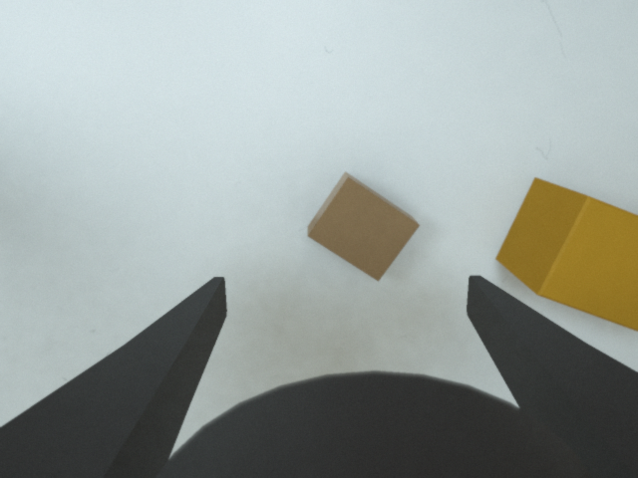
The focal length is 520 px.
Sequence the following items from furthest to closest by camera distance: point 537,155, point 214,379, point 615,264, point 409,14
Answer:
1. point 214,379
2. point 537,155
3. point 409,14
4. point 615,264

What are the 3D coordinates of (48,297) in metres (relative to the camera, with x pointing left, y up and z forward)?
(0.168, -0.036, 0.322)

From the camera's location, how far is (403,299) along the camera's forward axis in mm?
328

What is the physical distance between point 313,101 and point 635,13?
0.601ft

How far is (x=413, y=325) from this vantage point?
332mm

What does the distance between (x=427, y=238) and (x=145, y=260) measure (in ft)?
0.567

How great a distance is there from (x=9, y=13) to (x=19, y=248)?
0.434ft

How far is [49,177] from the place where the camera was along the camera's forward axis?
11.93 inches

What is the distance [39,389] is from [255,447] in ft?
1.116

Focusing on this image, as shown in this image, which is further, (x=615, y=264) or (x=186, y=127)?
(x=186, y=127)

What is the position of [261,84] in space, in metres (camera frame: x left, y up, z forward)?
(0.032, 0.087, 0.292)

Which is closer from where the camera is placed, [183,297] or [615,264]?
[615,264]

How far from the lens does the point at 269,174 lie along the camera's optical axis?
1.001 feet

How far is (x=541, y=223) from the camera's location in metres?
0.282

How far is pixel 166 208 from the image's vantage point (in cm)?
30.9

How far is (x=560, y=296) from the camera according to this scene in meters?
0.261

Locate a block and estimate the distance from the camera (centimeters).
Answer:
(362, 226), 29.1 centimeters

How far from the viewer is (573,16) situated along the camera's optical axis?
28.6 cm
